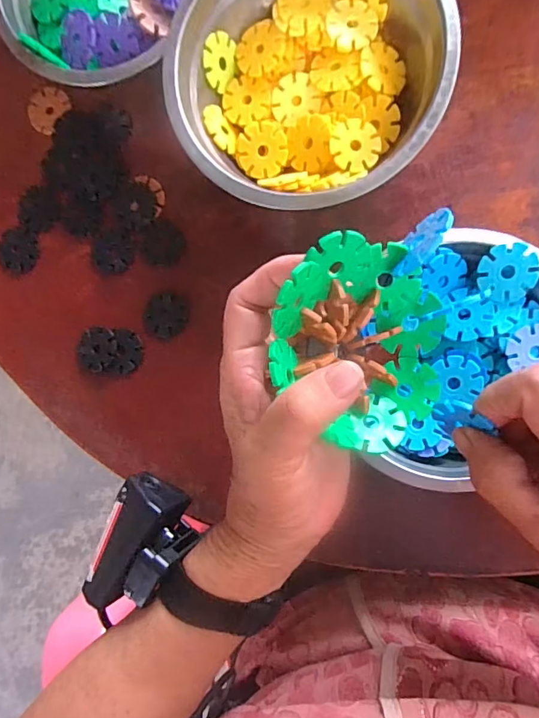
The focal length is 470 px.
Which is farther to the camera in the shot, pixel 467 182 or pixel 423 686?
pixel 467 182

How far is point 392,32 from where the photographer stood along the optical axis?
0.336 metres

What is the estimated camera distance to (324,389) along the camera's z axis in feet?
0.587

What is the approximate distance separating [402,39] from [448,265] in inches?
5.79

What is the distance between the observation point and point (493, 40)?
0.342 metres

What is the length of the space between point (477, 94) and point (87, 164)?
0.266 m

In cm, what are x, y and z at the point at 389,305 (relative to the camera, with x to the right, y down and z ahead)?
(5.7, -2.1, 23.0)

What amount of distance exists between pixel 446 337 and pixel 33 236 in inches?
11.75

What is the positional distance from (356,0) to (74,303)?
26.3cm

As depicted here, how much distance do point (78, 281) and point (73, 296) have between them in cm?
1.1

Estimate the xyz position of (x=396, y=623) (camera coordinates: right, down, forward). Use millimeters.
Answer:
(86, 181, 289)

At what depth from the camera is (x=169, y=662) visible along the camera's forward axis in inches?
8.46

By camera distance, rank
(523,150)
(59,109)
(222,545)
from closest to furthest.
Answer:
(222,545) < (523,150) < (59,109)

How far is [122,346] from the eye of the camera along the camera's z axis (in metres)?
0.344

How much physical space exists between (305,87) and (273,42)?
1.29 inches

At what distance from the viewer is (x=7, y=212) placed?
375 millimetres

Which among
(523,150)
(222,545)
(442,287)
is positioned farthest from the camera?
(523,150)

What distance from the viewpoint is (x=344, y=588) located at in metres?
0.334

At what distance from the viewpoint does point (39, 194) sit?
1.232 ft

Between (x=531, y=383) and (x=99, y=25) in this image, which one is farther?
(x=99, y=25)

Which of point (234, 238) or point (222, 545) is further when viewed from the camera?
point (234, 238)

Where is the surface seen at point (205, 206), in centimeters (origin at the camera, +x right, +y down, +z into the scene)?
(-4.3, -9.8, 35.6)

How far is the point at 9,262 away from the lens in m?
0.367
